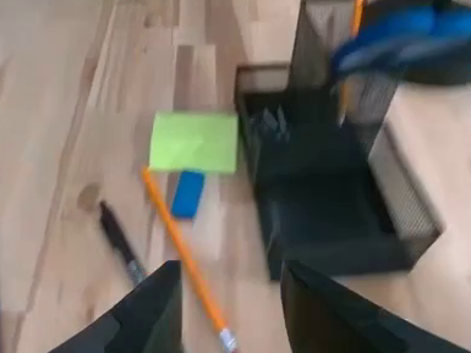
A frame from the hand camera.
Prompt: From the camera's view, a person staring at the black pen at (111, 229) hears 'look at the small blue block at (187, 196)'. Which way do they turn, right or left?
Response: right

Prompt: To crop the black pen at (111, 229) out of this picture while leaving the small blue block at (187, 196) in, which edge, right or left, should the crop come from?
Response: left

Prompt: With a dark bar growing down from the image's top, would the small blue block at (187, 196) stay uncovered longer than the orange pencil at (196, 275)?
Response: no

